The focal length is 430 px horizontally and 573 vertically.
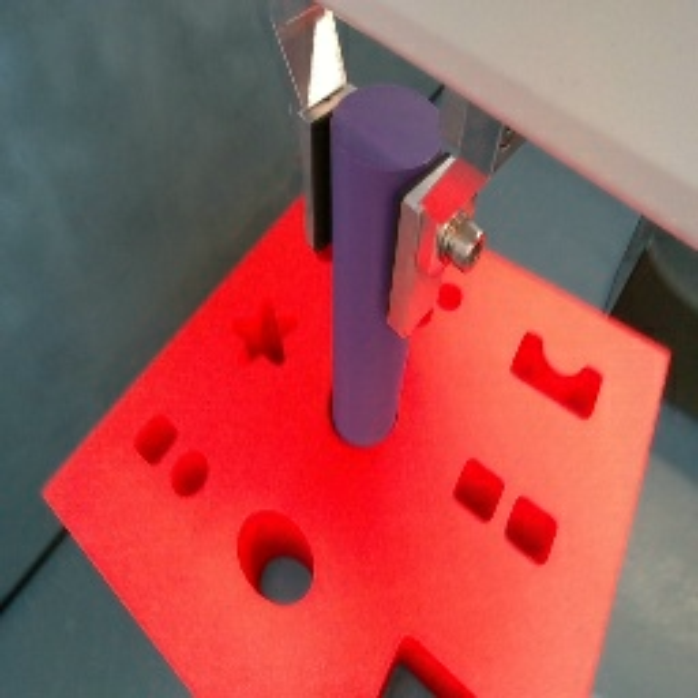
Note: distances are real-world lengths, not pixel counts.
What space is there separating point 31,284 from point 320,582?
19.6 cm

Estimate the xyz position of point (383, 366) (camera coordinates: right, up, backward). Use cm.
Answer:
(1.7, -0.4, -17.0)

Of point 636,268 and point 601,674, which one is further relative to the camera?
point 636,268

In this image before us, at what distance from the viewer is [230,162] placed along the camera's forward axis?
0.300 meters

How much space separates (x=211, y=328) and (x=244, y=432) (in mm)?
57

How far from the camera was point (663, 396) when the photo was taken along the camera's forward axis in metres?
0.266

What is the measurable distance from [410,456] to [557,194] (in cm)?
26.0

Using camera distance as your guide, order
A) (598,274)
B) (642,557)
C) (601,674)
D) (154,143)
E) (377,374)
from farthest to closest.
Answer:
1. (598,274)
2. (154,143)
3. (642,557)
4. (601,674)
5. (377,374)

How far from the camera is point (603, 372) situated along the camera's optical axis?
220 mm

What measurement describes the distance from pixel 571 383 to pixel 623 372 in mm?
26

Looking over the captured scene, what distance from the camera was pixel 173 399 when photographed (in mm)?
223

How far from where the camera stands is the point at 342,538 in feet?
0.611

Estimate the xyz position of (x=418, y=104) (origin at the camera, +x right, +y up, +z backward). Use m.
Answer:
(0.023, 0.055, -0.126)

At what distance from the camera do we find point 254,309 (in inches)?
9.83

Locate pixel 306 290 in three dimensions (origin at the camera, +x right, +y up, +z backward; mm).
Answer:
(-20, 27, -254)

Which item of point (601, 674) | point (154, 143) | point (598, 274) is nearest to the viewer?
point (601, 674)

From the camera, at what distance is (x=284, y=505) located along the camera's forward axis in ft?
0.638

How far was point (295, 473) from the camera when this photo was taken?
201mm

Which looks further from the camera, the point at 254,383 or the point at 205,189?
the point at 205,189

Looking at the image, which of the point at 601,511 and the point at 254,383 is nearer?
the point at 601,511

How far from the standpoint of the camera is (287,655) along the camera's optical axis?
166 mm

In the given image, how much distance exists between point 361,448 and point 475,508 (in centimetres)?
6.4

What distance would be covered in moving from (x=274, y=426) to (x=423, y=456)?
74 mm
